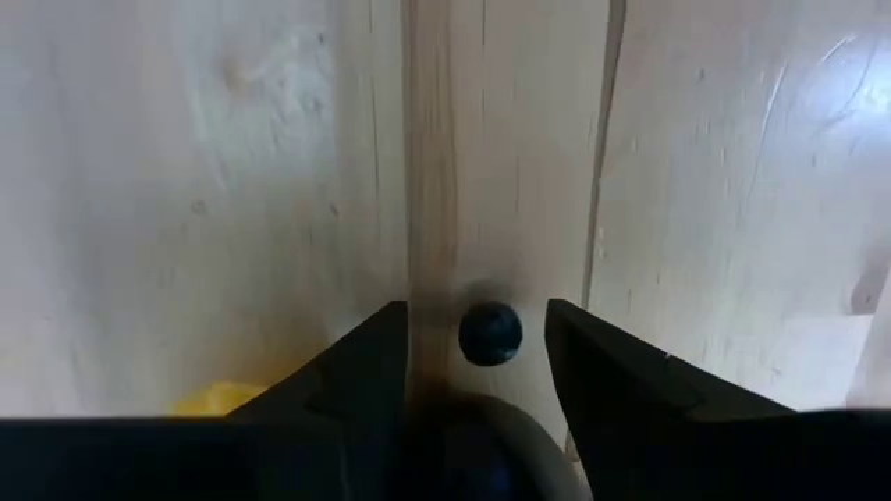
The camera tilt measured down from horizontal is 71°.
